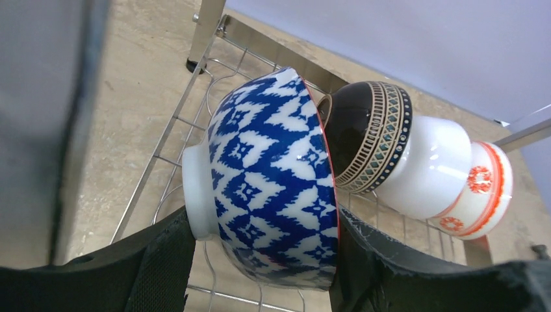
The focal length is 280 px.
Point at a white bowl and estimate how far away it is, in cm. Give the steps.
Pixel: (420, 190)
Opposite edges: (406, 214), (455, 122)
Apparent size = sqrt((455 - 406)^2 + (214 - 122)^2) = 104 px
True size: about 10.2 cm
Depth = focal length * true size / apparent size = 280 * 10.2 / 104 = 27.5 cm
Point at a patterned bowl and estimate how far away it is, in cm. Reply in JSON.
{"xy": [257, 171], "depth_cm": 9.6}
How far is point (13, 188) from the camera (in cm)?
20.6
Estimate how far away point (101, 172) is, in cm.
23.8
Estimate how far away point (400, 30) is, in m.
0.474
